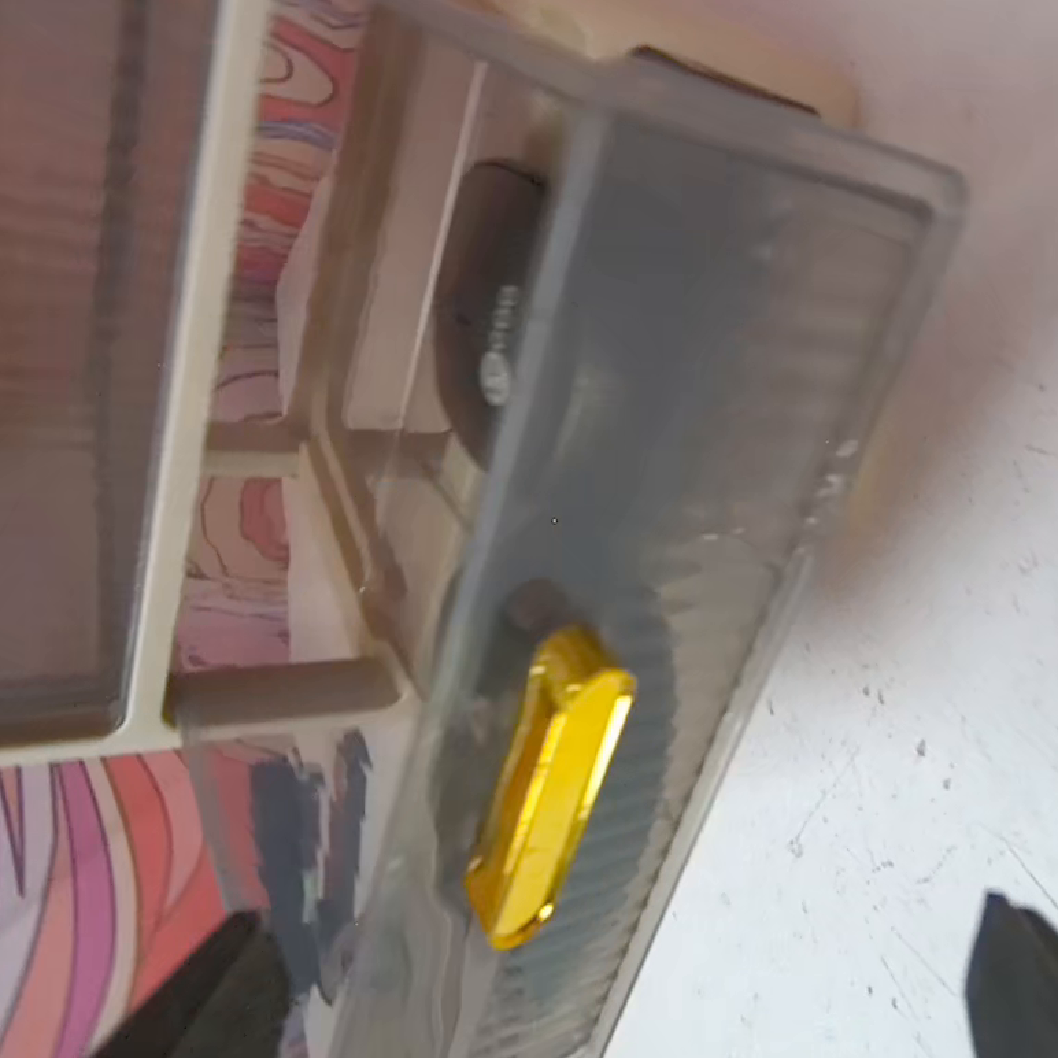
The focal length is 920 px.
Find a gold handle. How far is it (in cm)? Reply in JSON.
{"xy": [577, 698], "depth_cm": 14.4}
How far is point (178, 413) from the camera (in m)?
0.211
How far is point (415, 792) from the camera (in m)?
0.148
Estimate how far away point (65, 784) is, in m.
0.662
